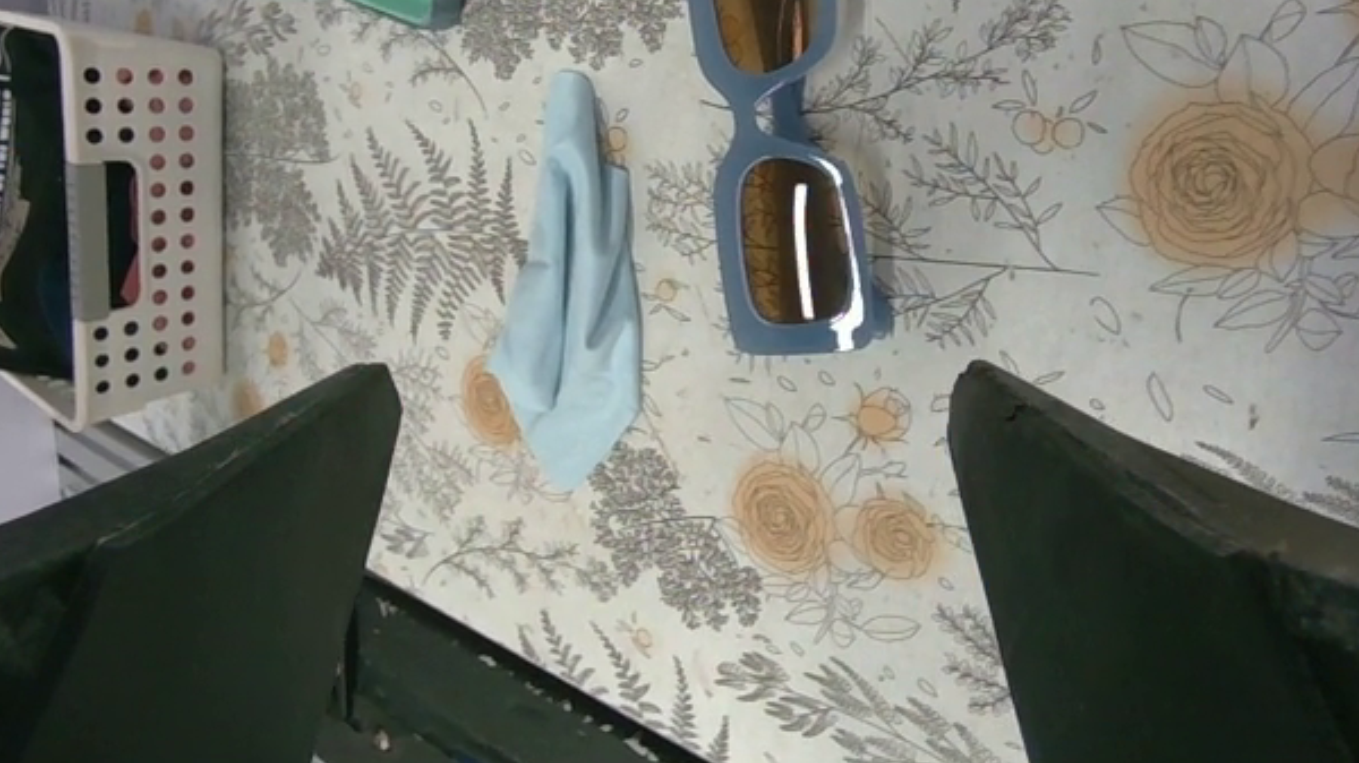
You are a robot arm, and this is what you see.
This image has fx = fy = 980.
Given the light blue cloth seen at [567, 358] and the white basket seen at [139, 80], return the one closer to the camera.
light blue cloth
